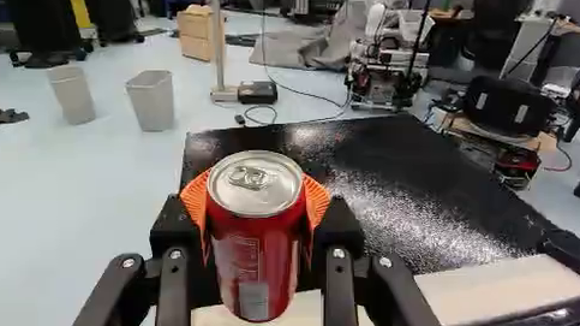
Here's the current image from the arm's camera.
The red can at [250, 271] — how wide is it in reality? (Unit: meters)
0.049 meters
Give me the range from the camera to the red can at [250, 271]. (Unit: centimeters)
16.5 centimeters
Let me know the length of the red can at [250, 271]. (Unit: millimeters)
116 millimeters
